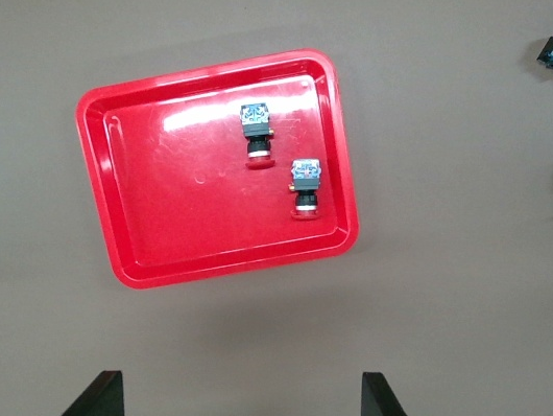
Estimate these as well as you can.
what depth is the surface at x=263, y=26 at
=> It's 53.1 cm away.
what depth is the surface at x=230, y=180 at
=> It's 54.9 cm away.
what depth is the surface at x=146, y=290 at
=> It's 56.3 cm away.
